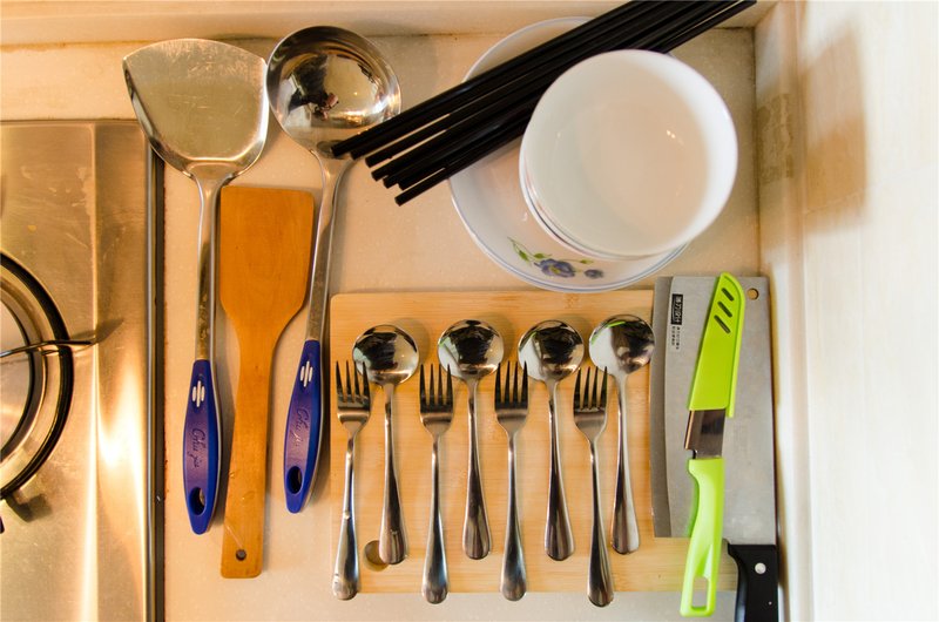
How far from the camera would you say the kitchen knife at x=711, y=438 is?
About 57.8 cm
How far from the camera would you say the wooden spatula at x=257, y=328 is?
About 60.3 cm
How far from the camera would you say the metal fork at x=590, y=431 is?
About 59.1 cm
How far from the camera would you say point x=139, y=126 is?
About 61.6 cm
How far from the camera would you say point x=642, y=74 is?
About 50.3 cm
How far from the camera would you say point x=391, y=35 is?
About 61.4 cm
